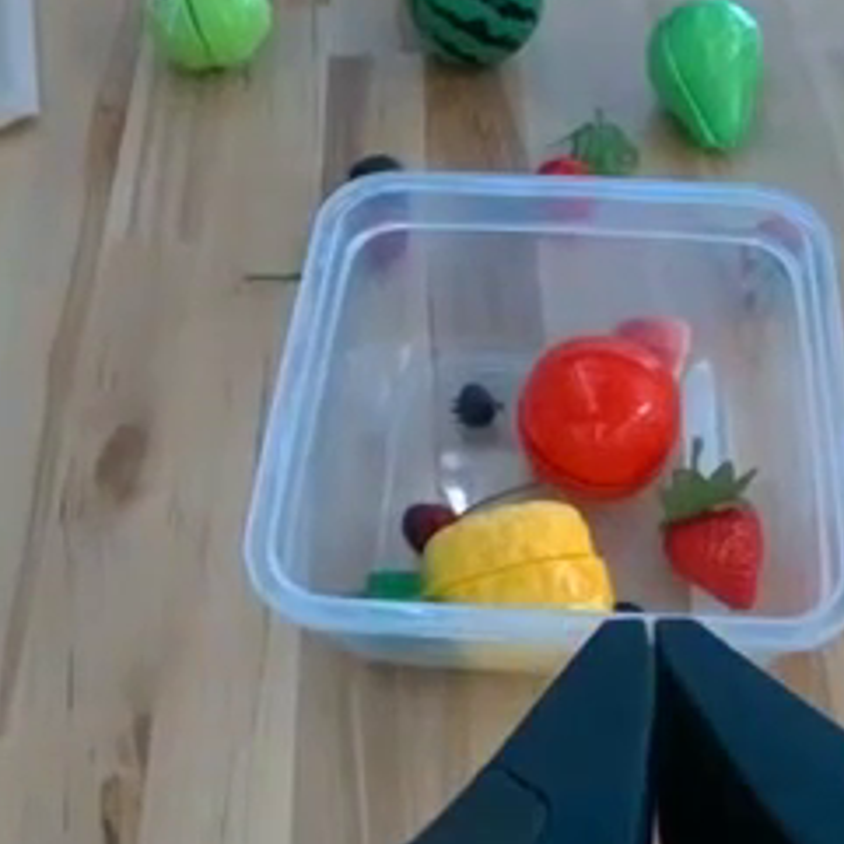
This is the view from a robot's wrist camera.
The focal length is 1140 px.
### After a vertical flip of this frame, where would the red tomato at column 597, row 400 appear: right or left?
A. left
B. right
B. right

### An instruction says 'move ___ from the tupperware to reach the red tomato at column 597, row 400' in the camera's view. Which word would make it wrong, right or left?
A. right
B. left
B. left

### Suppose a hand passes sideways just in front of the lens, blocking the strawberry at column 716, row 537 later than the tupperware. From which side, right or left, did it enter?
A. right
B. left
B. left

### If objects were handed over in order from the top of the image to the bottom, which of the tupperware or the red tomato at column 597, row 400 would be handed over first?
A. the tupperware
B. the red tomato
A. the tupperware

